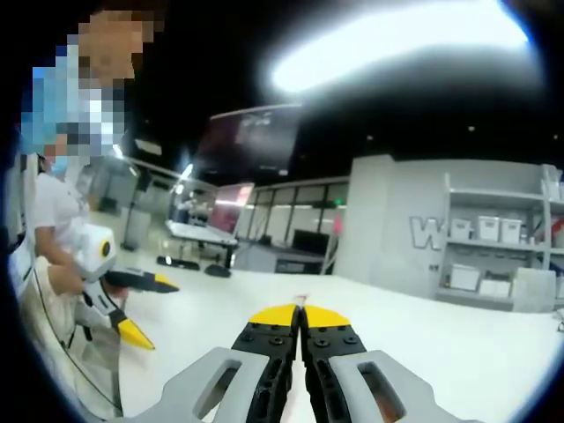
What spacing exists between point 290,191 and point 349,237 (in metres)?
2.366

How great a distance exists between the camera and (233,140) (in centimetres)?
80.6

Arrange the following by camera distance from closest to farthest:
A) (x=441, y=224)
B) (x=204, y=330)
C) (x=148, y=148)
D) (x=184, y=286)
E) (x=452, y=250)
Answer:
(x=204, y=330) < (x=184, y=286) < (x=452, y=250) < (x=441, y=224) < (x=148, y=148)

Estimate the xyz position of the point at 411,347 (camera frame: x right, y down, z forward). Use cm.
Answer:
(26.7, 29.3, 28.8)

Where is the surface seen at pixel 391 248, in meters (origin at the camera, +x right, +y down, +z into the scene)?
(1.476, 0.435, 2.534)

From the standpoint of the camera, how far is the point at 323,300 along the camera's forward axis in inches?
24.65

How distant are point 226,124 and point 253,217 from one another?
4659mm

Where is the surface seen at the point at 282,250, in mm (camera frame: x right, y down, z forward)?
(-163, 450, 2650)

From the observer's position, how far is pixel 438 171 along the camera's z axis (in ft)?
7.259

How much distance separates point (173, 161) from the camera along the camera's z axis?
425.2 cm

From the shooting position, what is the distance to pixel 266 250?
2395mm

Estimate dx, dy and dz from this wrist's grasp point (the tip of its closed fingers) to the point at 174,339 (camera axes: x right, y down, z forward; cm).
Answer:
(-19.5, 12.9, 7.0)

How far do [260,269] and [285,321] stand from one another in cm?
238.8

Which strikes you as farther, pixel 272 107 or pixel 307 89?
pixel 307 89

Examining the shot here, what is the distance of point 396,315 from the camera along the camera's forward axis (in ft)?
1.724

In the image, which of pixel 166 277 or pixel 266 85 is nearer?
pixel 166 277

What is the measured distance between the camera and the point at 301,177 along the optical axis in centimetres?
441.1

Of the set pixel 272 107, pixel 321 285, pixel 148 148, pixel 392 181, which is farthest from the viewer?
pixel 148 148

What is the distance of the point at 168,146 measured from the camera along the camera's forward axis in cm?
381.1

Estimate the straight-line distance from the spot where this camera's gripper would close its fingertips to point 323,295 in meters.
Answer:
0.635

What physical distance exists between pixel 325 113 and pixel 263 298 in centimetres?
266.1

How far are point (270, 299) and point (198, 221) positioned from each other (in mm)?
4230

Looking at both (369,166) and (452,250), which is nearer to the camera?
(452,250)

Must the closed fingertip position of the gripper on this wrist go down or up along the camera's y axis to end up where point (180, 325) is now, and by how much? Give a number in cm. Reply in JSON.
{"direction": "down", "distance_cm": 13.1}

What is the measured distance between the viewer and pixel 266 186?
5449 mm

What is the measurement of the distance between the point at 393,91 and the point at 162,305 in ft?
8.791

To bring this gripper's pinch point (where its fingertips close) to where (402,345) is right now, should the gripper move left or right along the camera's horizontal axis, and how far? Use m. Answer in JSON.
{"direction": "right", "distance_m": 0.240}
